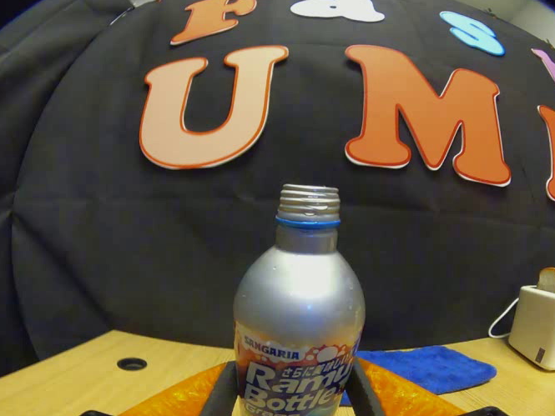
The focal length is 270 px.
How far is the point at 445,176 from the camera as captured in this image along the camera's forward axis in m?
0.40

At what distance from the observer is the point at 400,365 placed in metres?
0.30

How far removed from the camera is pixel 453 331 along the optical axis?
1.331 feet

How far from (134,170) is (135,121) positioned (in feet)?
0.35

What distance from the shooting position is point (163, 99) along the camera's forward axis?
1.319 ft

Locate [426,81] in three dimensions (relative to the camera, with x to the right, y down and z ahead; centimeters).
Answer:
(27.7, -29.3, 40.2)

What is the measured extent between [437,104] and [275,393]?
0.53 meters

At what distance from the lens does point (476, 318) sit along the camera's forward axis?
0.41 metres

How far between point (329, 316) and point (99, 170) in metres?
0.48

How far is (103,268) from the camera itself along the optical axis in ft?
1.29

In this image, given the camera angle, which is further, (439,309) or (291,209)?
(439,309)

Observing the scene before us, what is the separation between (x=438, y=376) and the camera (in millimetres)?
250

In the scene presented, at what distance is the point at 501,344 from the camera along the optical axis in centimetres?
35.3

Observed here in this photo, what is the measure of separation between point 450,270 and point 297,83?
18.01 inches

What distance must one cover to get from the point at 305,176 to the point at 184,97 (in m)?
0.26

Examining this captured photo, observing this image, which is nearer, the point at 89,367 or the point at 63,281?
the point at 89,367

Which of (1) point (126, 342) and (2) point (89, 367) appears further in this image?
(1) point (126, 342)

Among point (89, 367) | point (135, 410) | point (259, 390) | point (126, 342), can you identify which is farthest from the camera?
point (126, 342)

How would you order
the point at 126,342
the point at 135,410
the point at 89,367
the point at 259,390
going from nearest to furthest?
the point at 135,410 → the point at 259,390 → the point at 89,367 → the point at 126,342

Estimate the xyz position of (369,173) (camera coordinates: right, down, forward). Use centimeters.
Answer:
(14.3, -6.5, 40.2)

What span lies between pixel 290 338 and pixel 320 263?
0.119 ft

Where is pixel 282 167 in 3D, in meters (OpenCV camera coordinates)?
(0.007, -0.069, 0.400)

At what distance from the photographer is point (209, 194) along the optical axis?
1.311 ft
